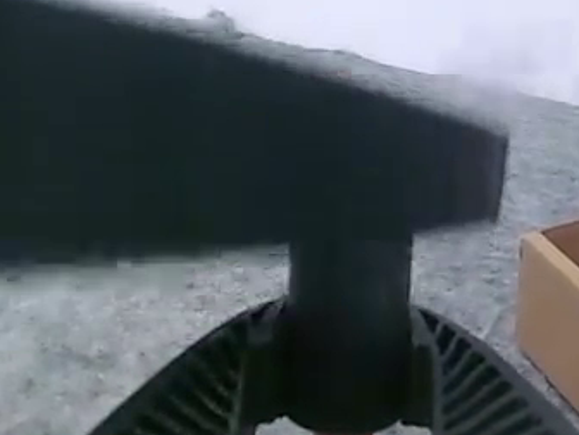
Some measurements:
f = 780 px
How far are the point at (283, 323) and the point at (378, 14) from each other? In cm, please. 37.7
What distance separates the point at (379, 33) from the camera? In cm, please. 47.4
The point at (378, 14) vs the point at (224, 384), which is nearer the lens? point at (224, 384)
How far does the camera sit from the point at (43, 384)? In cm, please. 25.9
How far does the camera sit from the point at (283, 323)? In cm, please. 12.1
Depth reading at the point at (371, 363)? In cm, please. 11.8
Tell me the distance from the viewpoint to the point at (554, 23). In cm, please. 40.9
